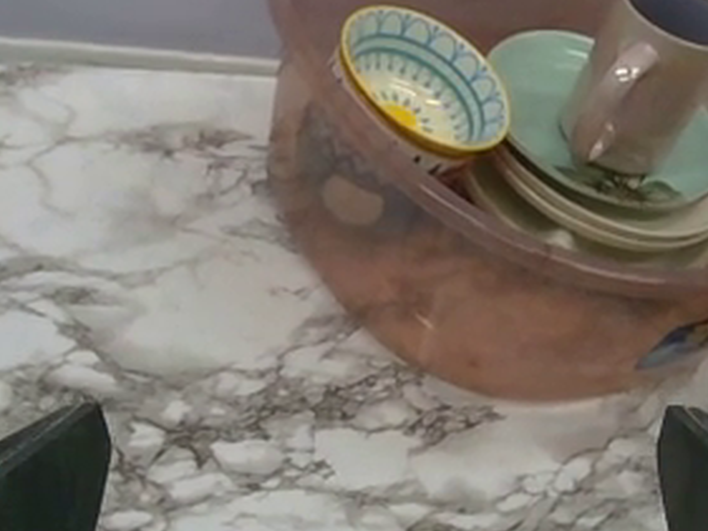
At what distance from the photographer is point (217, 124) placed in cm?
73.4

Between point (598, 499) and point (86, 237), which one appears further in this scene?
point (86, 237)

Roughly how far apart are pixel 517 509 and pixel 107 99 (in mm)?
405

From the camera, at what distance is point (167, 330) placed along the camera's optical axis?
23.47 inches

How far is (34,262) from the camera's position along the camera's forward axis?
0.61m

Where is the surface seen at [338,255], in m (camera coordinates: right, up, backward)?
(-0.009, 0.006, -0.621)

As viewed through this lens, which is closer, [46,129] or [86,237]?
[86,237]

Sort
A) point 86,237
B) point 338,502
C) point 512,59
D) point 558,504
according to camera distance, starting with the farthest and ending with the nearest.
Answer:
point 512,59
point 86,237
point 558,504
point 338,502

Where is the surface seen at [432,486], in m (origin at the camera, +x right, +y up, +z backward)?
(0.046, -0.129, -0.568)

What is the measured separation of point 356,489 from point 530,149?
27.7 centimetres

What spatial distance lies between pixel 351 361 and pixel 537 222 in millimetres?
174

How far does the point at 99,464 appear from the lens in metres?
0.15

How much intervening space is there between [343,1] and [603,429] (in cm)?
32.9

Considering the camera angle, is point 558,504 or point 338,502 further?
point 558,504

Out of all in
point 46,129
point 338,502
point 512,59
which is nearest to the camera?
point 338,502

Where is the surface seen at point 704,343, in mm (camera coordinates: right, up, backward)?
(227, -51, -622)

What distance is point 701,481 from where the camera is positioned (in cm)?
12.3

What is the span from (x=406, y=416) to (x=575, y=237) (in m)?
0.19

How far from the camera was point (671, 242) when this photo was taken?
0.69 m

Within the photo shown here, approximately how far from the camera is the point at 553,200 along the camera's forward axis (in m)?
0.68

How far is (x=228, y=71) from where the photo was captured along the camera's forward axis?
0.78 meters

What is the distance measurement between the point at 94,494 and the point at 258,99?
63.9 centimetres

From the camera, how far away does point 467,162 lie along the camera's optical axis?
2.086ft
